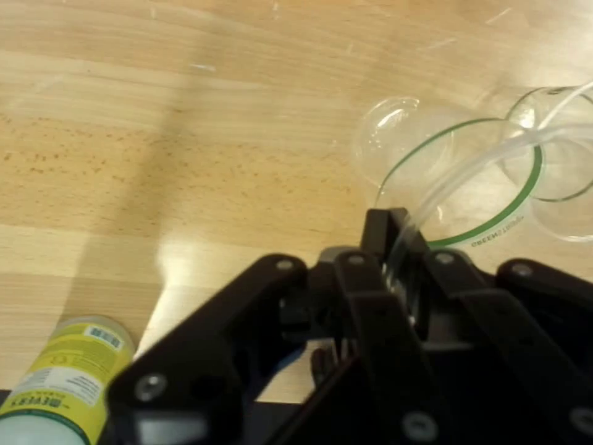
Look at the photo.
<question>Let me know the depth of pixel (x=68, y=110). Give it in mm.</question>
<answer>Around 332 millimeters.</answer>
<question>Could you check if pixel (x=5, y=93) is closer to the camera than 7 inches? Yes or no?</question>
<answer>No.</answer>
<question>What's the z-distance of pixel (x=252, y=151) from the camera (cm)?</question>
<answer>Around 33.6 centimeters.</answer>
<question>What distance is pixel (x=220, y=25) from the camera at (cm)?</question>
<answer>Around 31.3 centimeters.</answer>
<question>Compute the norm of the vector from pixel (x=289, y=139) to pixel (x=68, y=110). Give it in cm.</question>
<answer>Around 15.9 centimeters.</answer>
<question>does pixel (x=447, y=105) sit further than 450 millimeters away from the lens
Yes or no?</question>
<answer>No.</answer>
